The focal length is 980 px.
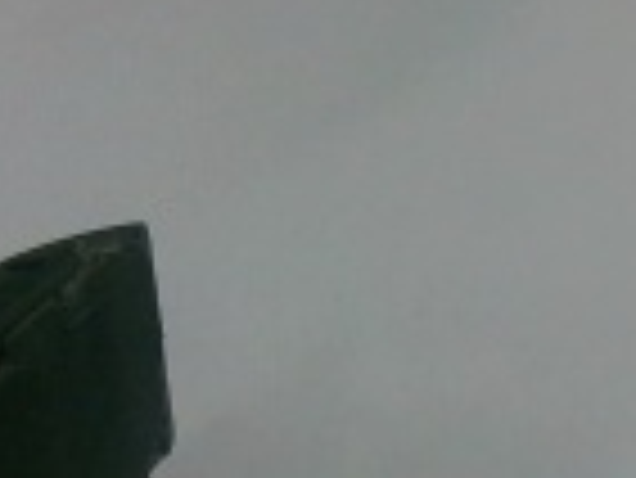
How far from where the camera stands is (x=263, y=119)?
23.5 centimetres

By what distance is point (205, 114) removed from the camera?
237mm

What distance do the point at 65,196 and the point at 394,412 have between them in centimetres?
8.7

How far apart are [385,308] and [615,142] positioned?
7.3cm

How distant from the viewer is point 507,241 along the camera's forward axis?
20.5cm

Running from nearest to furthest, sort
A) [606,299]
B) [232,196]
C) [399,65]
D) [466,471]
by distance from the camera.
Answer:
[466,471], [606,299], [232,196], [399,65]

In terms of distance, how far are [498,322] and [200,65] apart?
0.345 ft

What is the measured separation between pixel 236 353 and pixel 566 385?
61 millimetres

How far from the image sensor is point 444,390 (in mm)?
179

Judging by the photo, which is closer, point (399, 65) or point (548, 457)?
point (548, 457)

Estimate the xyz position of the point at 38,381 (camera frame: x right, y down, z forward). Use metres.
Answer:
(-0.019, 0.010, 0.077)

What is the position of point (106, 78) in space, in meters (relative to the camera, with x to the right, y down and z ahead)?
(-0.048, -0.038, 0.248)

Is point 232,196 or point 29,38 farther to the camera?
point 29,38

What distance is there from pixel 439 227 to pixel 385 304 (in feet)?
0.077

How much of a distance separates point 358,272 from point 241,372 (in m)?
0.031

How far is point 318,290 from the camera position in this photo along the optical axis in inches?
7.81

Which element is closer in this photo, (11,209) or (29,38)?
(11,209)

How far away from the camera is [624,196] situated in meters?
0.212

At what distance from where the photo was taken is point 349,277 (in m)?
0.200

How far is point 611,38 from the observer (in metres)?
0.253

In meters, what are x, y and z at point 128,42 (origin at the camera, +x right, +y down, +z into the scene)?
(-0.045, -0.048, 0.259)

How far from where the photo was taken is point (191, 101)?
24.1cm

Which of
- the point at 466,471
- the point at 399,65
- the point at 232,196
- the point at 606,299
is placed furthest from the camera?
the point at 399,65
